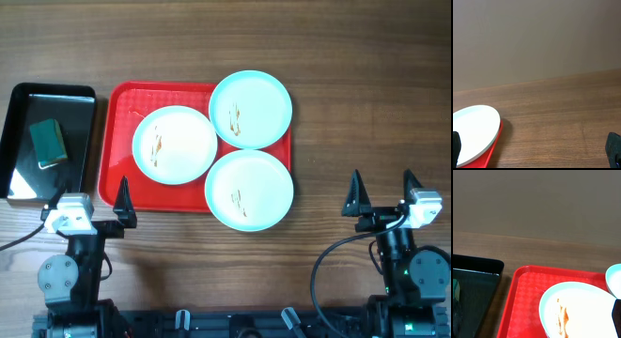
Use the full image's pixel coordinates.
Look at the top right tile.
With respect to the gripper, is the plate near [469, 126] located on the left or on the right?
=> Easy: left.
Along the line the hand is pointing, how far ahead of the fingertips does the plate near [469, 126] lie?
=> 247 millimeters forward.
